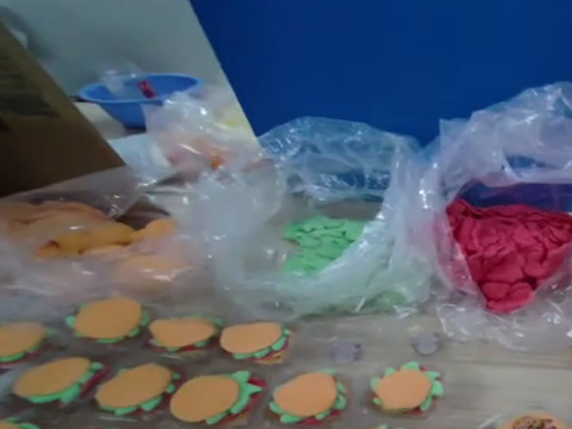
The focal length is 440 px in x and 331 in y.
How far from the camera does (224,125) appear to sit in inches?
40.84

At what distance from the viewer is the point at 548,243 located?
51.2 centimetres

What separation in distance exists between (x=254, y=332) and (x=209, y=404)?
0.10 m

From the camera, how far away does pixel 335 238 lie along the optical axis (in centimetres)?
70.3

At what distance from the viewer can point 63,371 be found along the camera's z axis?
554mm

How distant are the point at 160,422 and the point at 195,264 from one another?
0.27 metres

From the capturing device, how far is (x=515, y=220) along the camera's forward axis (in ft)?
1.92

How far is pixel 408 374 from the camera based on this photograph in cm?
40.6

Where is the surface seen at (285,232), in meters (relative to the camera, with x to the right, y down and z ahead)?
(0.000, 0.036, 0.778)

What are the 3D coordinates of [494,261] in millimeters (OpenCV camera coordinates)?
(232, 64, 484)

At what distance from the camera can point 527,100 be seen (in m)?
0.37

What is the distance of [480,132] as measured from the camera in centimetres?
42.8

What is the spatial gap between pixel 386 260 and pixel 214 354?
0.23 meters

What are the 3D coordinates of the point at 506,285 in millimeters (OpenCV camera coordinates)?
(256, 105, 491)

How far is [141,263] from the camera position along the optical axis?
2.292ft
